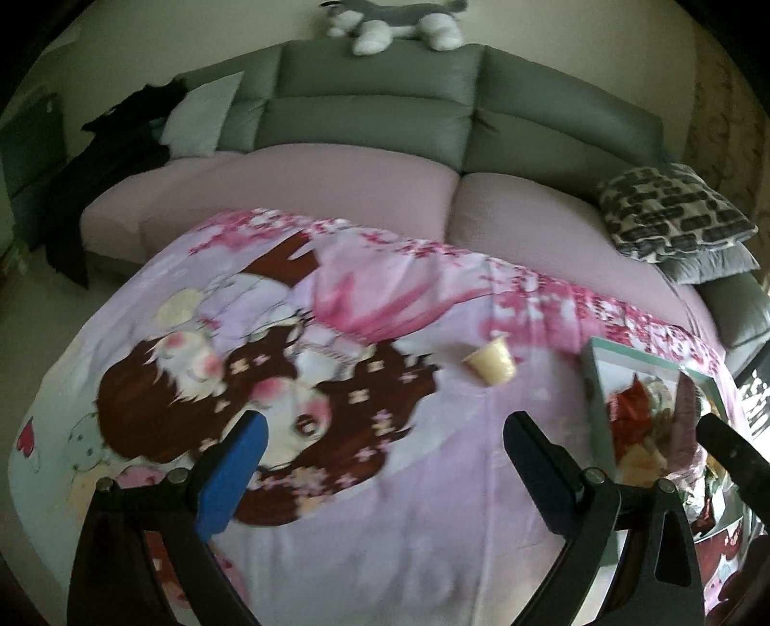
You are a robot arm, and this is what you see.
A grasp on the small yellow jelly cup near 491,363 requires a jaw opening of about 0.035 metres.
